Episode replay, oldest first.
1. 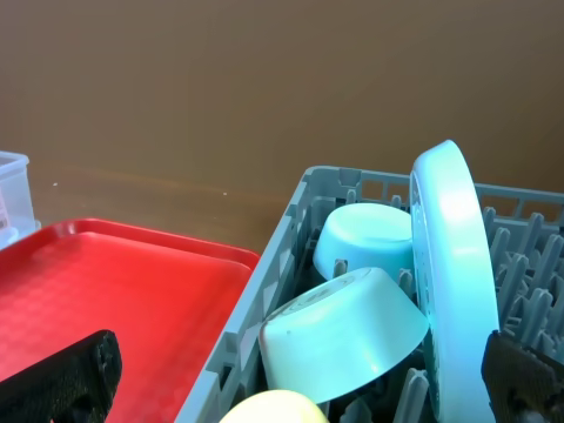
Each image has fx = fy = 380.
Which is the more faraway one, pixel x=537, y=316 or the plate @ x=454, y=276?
pixel x=537, y=316

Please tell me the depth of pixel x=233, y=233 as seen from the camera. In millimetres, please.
536 millimetres

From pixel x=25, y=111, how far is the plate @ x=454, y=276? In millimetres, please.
827 millimetres

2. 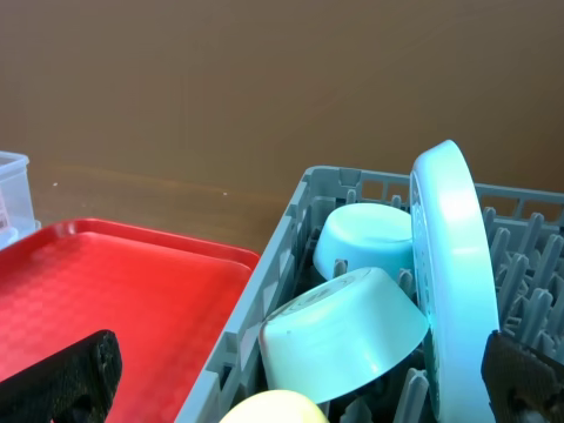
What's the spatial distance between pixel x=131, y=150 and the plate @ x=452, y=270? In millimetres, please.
660 millimetres

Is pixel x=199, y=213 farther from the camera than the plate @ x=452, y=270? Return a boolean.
true

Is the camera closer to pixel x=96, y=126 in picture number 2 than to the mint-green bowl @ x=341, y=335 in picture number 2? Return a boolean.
false

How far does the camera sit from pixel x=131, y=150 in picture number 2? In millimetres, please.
704 millimetres

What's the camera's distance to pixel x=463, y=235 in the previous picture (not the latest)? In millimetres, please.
159 millimetres

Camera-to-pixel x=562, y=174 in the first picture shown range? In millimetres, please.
517 millimetres

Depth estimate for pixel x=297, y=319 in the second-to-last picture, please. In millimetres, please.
219 millimetres

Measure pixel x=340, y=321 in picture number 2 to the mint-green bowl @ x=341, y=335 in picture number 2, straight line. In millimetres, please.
8 millimetres

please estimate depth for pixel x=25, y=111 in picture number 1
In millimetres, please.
733 millimetres

